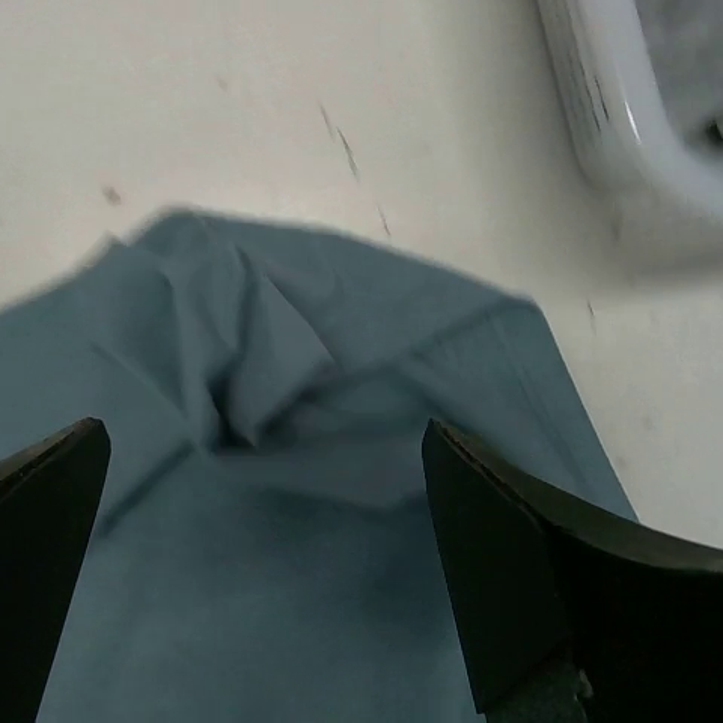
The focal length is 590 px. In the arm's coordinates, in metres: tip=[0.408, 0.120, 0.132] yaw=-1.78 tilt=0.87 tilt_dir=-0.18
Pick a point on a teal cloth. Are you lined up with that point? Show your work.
Teal cloth: pixel (264, 368)
Spot straight below the gripper: (285, 404)
Gap right in the picture ≈ -0.009 m
Gap up in the picture ≈ 0.015 m
Picture right, in the arm's axes = (cos(yaw), sin(yaw)) = (cos(-1.78), sin(-1.78)) = (-0.208, -0.978)
Picture up, in the arm's axes = (-sin(yaw), cos(yaw)) = (0.978, -0.208)
Move = gap right × picture right + gap up × picture up = -0.009 × (-0.208, -0.978) + 0.015 × (0.978, -0.208) = (0.017, 0.006) m
New position = tip + move = (0.408, 0.120) + (0.017, 0.006) = (0.425, 0.126) m
Length of the move = √(0.017² + 0.006²) = 0.018 m
Lined up (within 0.02 m)? 0.018 < 0.02, so yes
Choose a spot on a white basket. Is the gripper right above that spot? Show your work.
White basket: pixel (628, 146)
Spot straight below the gripper: (285, 404)
Gap right in the picture ≈ 0.103 m
Gap up in the picture ≈ 0.081 m
Picture right, in the arm's axes = (cos(yaw), sin(yaw)) = (cos(-1.78), sin(-1.78)) = (-0.208, -0.978)
Picture up, in the arm's axes = (-sin(yaw), cos(yaw)) = (0.978, -0.208)
Move = gap right × picture right + gap up × picture up = 0.103 × (-0.208, -0.978) + 0.081 × (0.978, -0.208) = (0.058, -0.118) m
New position = tip + move = (0.408, 0.120) + (0.058, -0.118) = (0.466, 0.002) m
Length of the move = √(0.058² + (-0.118)²) = 0.131 m
Lined up (within 0.02 m)? 0.131 ≥ 0.02, so no
